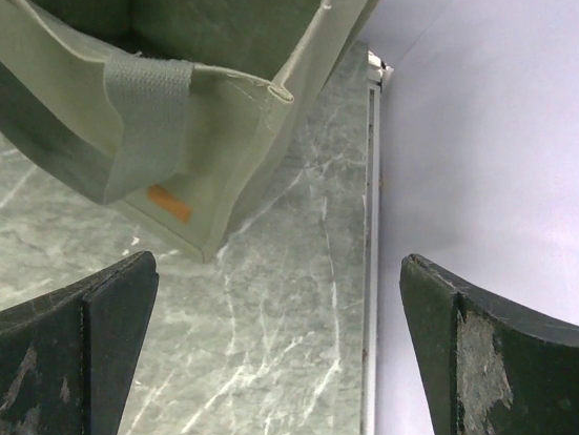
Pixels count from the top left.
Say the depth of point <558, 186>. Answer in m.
0.334
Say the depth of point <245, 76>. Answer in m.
0.195
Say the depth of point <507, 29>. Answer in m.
0.429
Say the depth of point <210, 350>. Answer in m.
0.433
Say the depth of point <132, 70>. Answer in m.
0.188
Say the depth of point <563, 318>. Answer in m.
0.308
